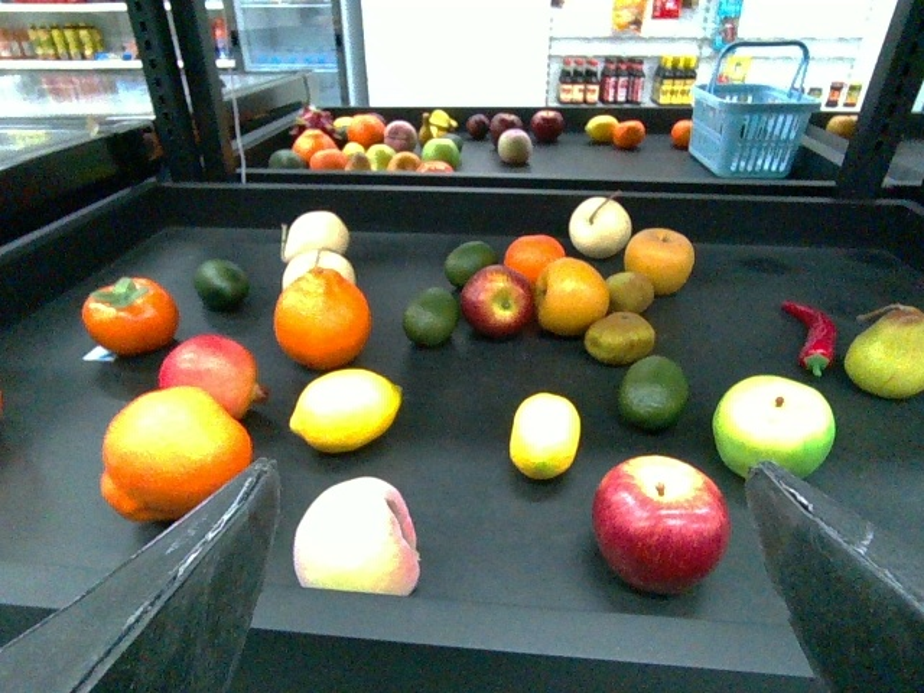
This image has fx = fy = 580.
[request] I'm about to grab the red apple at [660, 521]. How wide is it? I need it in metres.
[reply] 0.081
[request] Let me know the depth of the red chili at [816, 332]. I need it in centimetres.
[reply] 63.3
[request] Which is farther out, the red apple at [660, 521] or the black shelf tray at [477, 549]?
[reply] black shelf tray
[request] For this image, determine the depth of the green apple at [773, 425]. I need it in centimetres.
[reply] 43.0
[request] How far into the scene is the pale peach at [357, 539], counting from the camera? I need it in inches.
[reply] 13.2
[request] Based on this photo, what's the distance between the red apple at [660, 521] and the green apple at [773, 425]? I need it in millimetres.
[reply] 155
